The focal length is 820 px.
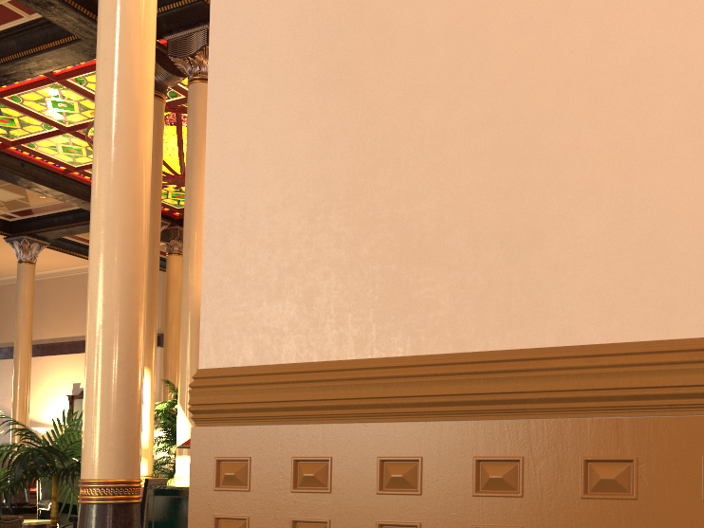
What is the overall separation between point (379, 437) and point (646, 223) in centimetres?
98

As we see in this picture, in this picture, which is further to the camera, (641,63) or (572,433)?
(641,63)

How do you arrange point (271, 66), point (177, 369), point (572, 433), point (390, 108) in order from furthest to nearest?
1. point (177, 369)
2. point (271, 66)
3. point (390, 108)
4. point (572, 433)

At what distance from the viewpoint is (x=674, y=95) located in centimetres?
228

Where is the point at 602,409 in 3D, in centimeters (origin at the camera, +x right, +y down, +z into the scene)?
(68, 38, 215)

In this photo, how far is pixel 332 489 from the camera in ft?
8.27

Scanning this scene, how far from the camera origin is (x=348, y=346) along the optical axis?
2628 mm

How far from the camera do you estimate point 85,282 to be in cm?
2277

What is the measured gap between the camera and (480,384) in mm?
2342

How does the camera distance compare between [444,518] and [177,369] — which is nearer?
[444,518]

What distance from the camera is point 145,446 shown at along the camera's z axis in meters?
9.51

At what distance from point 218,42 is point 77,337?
20.7 m

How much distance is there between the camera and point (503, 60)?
2.57 meters

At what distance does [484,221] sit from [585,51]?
53 centimetres

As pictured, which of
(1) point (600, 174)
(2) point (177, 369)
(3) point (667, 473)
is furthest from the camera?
(2) point (177, 369)

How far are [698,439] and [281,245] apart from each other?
1489mm

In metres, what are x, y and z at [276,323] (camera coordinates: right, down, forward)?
(-0.25, 0.20, 2.79)

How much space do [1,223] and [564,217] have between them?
18051mm

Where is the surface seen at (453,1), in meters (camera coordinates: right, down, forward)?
(0.30, -0.78, 2.71)

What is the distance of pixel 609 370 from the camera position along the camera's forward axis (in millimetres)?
2156

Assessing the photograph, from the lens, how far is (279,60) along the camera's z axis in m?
3.02

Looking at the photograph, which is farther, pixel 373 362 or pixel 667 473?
pixel 373 362

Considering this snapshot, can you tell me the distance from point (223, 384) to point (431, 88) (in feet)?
3.80
